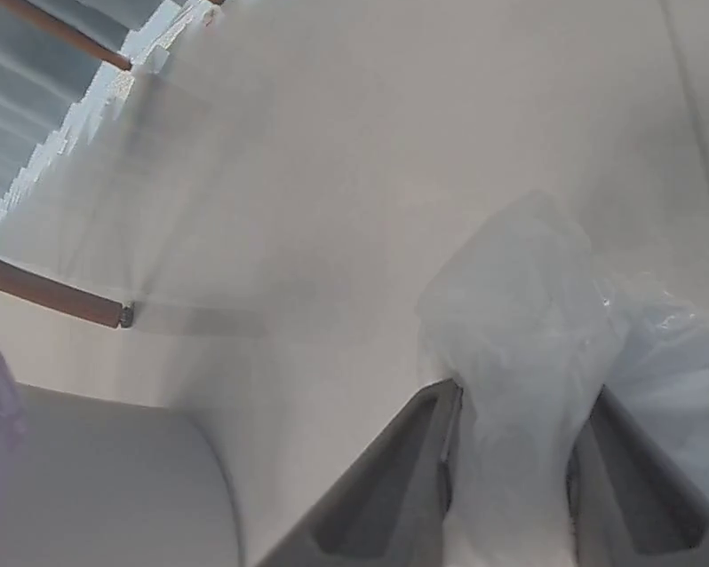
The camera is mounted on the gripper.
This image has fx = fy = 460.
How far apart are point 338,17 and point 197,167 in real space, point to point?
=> 22.2 cm
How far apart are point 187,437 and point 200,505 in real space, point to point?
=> 5.7 cm
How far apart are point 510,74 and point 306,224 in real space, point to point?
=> 17.8 cm
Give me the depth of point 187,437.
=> 36.8 cm
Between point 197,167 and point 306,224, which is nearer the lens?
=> point 306,224
